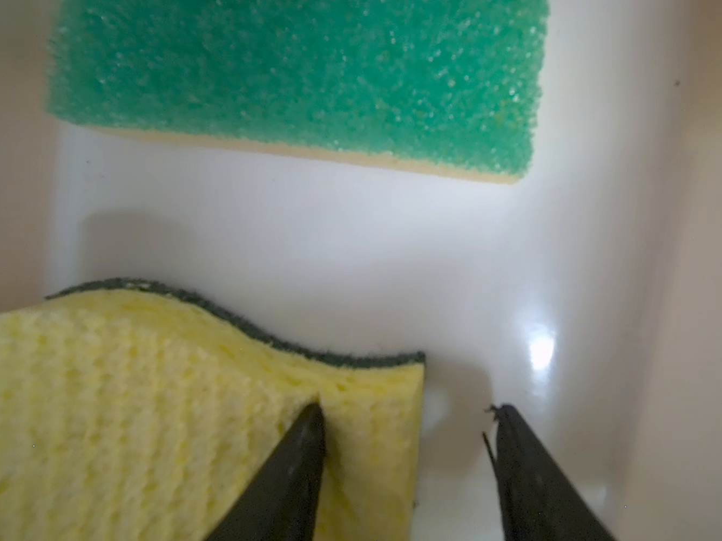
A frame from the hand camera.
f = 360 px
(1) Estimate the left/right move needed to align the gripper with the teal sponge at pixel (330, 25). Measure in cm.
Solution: 1.9 centimetres left.
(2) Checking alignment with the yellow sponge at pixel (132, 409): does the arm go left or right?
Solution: Left.
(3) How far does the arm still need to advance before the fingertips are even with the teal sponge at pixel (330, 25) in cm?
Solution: 3.7 centimetres.
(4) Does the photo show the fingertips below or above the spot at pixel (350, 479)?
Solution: Above.
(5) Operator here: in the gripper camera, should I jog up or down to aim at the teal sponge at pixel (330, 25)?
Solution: Up.
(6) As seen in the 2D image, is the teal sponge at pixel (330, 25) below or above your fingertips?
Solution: Above.
